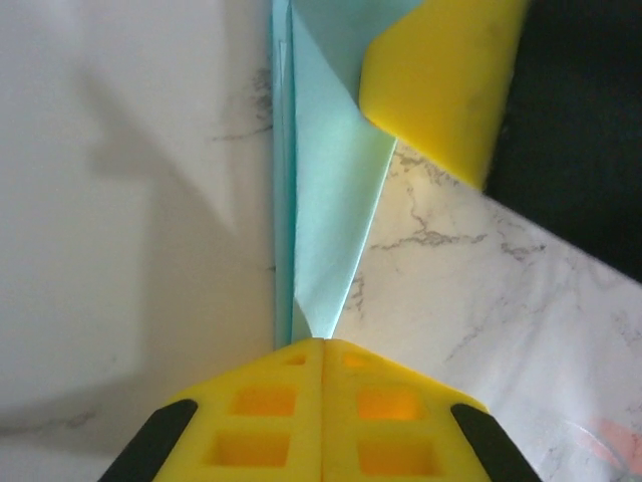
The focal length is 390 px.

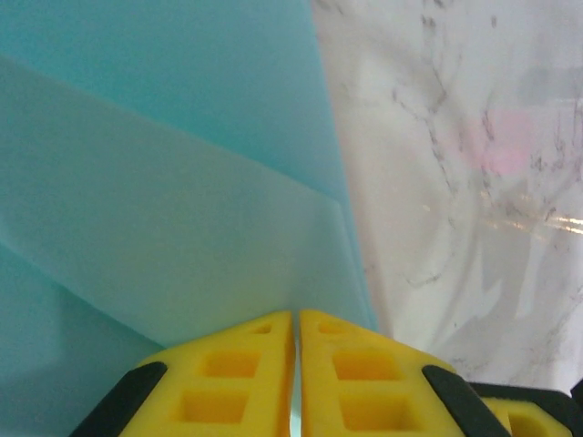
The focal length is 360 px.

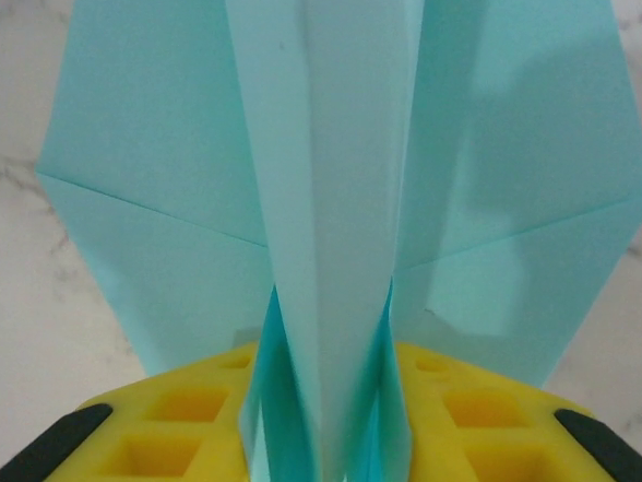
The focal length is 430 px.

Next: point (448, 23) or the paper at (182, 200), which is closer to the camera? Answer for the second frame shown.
the paper at (182, 200)
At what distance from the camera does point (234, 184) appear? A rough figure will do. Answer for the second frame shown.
8 cm
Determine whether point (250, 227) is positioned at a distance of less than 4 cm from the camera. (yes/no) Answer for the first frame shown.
no
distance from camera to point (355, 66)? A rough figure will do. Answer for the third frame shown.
8 cm
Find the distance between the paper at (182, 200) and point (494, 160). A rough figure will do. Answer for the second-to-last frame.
13 cm
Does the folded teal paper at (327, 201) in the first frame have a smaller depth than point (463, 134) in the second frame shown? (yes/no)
yes
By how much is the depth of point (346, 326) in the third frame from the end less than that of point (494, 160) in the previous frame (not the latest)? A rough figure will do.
5 cm
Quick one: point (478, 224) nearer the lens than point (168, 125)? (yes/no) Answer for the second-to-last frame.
no
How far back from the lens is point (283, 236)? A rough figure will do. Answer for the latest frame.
8 cm
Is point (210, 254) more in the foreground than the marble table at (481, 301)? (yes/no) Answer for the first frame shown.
yes
